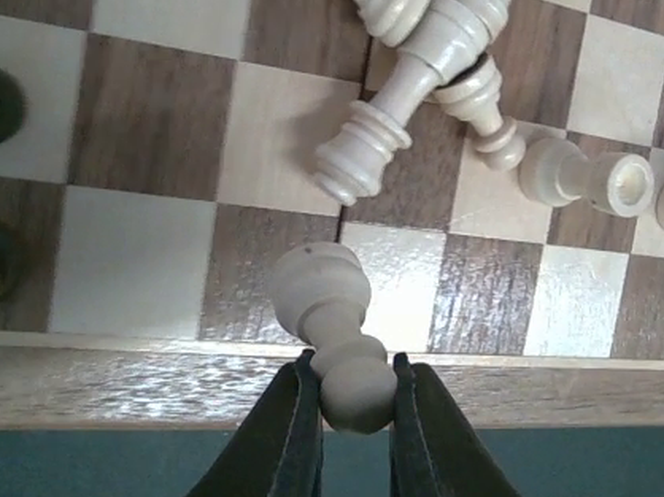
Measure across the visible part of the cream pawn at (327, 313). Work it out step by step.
True size ≈ 2.9 cm
Edge pixels: (301, 247), (375, 429)
Size in the image = √((375 - 301)² + (429 - 247)²) = 196 px
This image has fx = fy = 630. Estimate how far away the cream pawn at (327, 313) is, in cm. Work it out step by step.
Distance from the camera = focal length · true size / size in the image = 630 · 2.9 / 196 = 9.3 cm
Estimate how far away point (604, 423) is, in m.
0.180
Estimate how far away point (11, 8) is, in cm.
11.7
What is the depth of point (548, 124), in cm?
16.1
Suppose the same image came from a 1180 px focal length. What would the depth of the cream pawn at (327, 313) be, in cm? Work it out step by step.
Distance from the camera = focal length · true size / size in the image = 1180 · 2.9 / 196 = 17.5 cm
